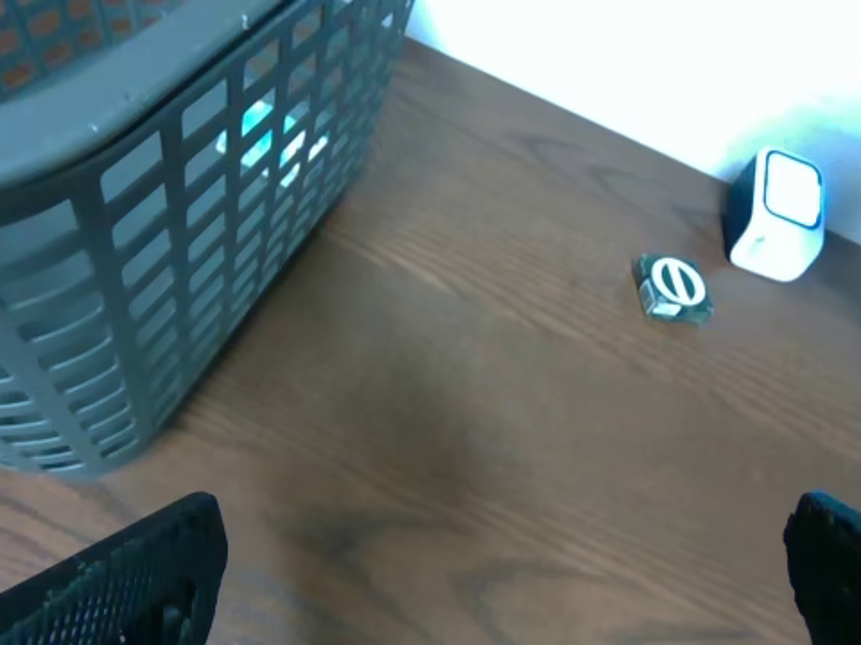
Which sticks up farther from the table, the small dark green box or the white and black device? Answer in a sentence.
Of the small dark green box and the white and black device, the white and black device is taller.

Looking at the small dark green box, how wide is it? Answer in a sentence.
The real width of the small dark green box is roughly 7.0 cm.

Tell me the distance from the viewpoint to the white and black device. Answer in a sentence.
The estimated depth of the white and black device from the camera is 60.1 cm.

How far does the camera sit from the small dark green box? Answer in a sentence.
The camera sees the small dark green box at a depth of 54.5 cm.

